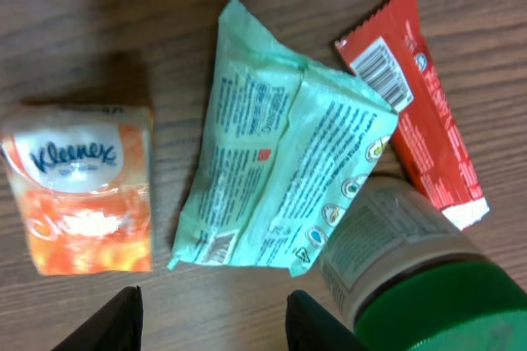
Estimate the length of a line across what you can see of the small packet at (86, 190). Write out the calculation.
Physical size ≈ 4.9 cm
Endpoints: (12, 190), (149, 190)
Size in pixels = 149 - 12 = 137 px
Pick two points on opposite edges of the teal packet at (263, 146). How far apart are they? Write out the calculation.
Physical size ≈ 7.0 cm
Endpoints: (203, 134), (372, 169)
Size in pixels = √((372 - 203)² + (169 - 134)²) = 173 px
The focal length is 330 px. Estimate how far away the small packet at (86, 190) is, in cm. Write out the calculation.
Depth = focal length · physical size / size in pixels = 330 · 4.9 / 137 = 11.8 cm
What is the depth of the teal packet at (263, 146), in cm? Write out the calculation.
Depth = focal length · physical size / size in pixels = 330 · 7.0 / 173 = 13.4 cm
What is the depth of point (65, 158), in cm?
11.6
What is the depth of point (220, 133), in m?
0.125
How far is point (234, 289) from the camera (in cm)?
21.6
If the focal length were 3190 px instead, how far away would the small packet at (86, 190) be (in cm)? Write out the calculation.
Depth = focal length · physical size / size in pixels = 3190 · 4.9 / 137 = 114.1 cm
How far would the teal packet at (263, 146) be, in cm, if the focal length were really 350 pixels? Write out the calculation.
Depth = focal length · physical size / size in pixels = 350 · 7.0 / 173 = 14.2 cm
